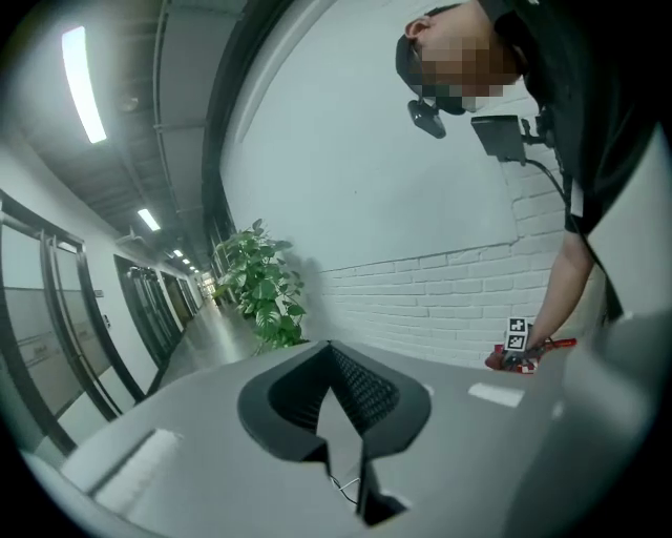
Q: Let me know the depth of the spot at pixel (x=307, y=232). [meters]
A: approximately 1.079 m
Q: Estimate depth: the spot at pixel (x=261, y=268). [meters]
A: approximately 0.974 m
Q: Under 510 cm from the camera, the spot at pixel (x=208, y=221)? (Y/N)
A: Y
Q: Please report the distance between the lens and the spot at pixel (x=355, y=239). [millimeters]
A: approximately 820 mm
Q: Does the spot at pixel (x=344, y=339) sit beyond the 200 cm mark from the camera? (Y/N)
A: N
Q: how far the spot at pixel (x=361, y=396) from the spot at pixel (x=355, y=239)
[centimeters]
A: approximately 78.5 cm
